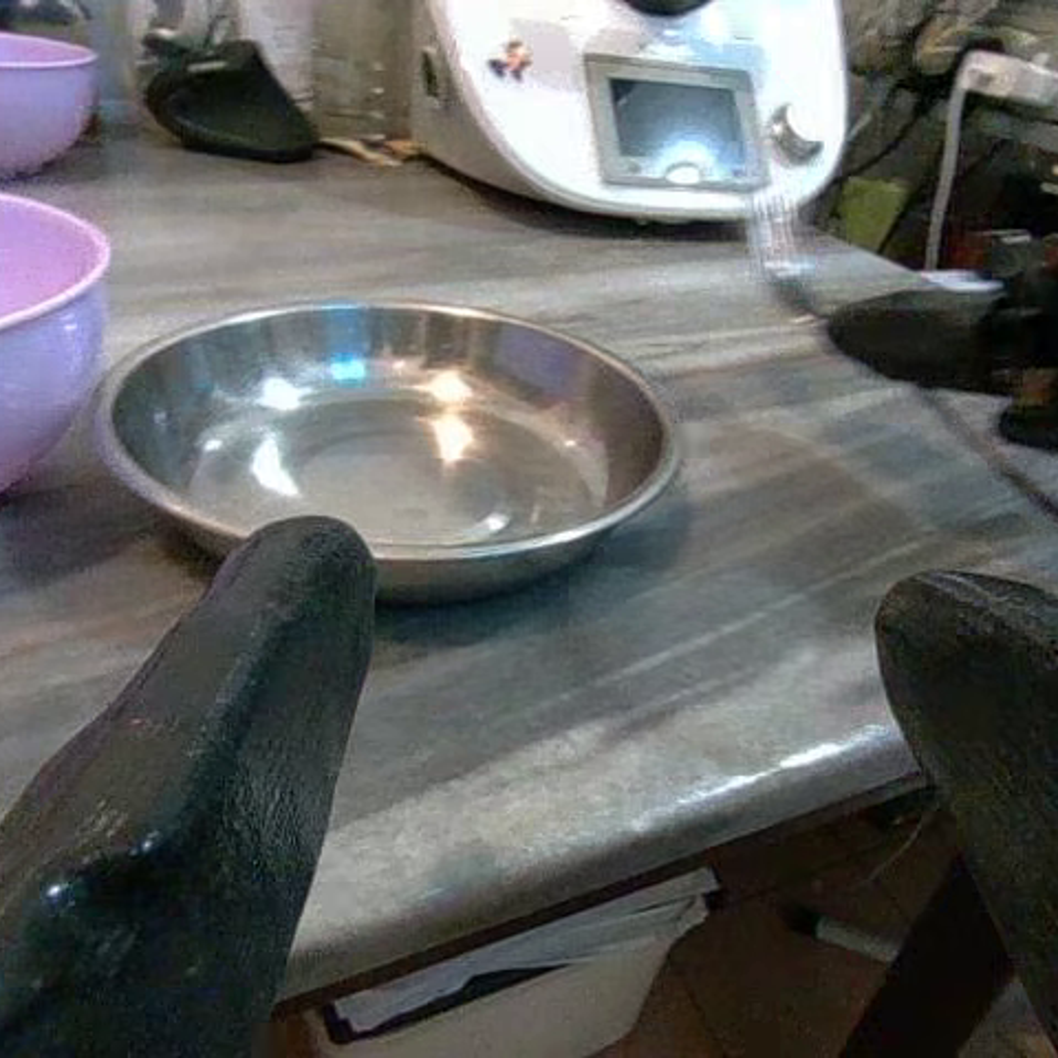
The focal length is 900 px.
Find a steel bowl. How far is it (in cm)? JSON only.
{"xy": [483, 441], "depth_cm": 29.3}
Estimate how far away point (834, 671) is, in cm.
22.7
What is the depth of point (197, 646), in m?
0.07
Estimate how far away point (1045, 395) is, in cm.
24.8
